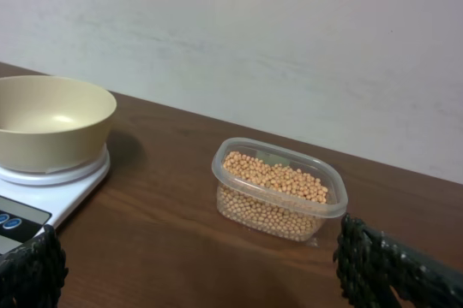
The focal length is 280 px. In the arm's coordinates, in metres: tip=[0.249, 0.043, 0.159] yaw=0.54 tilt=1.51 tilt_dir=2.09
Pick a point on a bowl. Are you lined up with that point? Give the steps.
Bowl: pixel (35, 118)
Where the gripper would land if it went straight down: below the image
Error right in the image ≈ -0.209 m
Error up in the image ≈ 0.299 m
Image right, in the arm's axes = (cos(yaw), sin(yaw)) = (cos(0.54), sin(0.54)) = (0.858, 0.514)
Image up, in the arm's axes = (-sin(yaw), cos(yaw)) = (-0.514, 0.858)
Move = error right × image right + error up × image up = -0.209 × (0.858, 0.514) + 0.299 × (-0.514, 0.858) = (-0.333, 0.149) m
Goal = tip + move = (0.249, 0.043) + (-0.333, 0.149) = (-0.084, 0.192) m
Distance to move = √((-0.333)² + 0.149²) = 0.365 m
Lined up (within 0.02 m)? 0.365 ≥ 0.02, so no
